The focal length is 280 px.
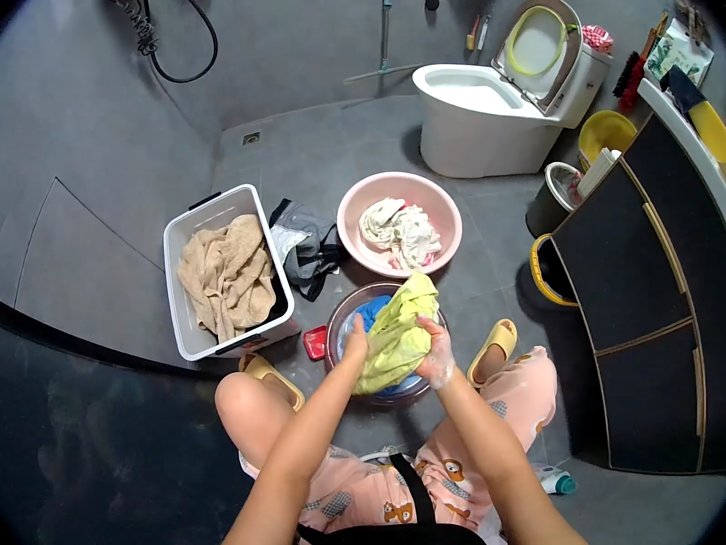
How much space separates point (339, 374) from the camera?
43.2 centimetres

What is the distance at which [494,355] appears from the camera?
0.732 m

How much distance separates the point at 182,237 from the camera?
0.739 metres

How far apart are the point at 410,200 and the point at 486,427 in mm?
825

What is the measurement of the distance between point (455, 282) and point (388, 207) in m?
0.354

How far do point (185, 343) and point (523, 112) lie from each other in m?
1.365

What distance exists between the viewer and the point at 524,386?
1.218 ft

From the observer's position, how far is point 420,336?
1.454 ft

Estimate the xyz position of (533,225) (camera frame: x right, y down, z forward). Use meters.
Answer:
(0.673, -0.185, 0.946)

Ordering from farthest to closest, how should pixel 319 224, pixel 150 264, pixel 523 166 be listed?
pixel 523 166 → pixel 319 224 → pixel 150 264

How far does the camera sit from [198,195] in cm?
98.6

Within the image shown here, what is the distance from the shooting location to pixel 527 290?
35.62 inches

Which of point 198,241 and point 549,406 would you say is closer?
point 549,406

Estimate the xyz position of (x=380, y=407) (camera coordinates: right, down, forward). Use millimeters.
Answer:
(56, 408, 779)

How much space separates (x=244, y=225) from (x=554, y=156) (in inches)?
52.92

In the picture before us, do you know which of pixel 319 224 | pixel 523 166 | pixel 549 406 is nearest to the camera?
pixel 549 406

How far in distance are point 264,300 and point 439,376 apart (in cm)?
52.2

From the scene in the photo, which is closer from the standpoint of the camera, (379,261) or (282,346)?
(282,346)

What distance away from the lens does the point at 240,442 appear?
34.1 cm

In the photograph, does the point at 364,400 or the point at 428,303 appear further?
the point at 364,400

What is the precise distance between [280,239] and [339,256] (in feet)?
0.690

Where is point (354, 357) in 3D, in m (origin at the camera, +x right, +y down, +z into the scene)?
(-0.015, 0.148, 0.471)

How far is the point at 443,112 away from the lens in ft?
2.767
